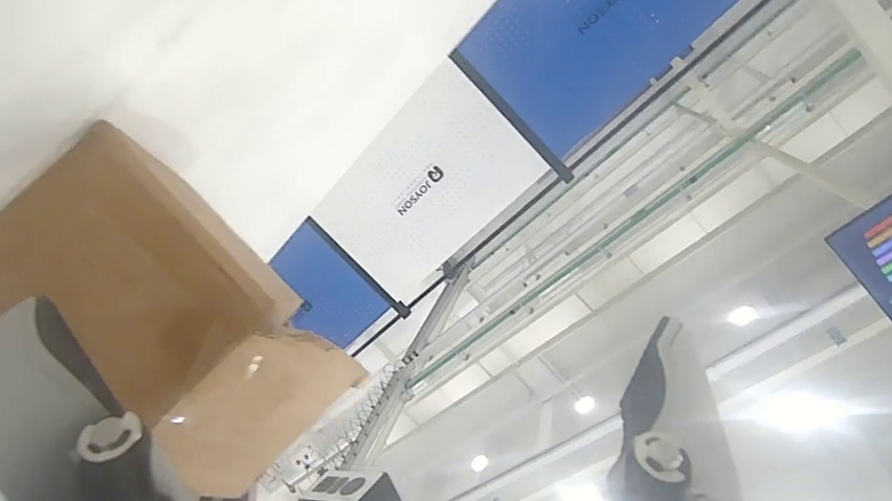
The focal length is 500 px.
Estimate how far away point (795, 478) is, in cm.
369.5
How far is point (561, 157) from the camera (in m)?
2.868
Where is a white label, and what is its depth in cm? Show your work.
Position in the image: (449, 162)
Edges: (351, 255), (497, 113)
Size in pixels = sqrt((497 - 351)^2 + (255 - 113)^2) = 204 px
True size: about 131.6 cm
Depth = focal length * true size / size in pixels = 500 * 131.6 / 204 = 322.5 cm
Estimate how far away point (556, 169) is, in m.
2.888
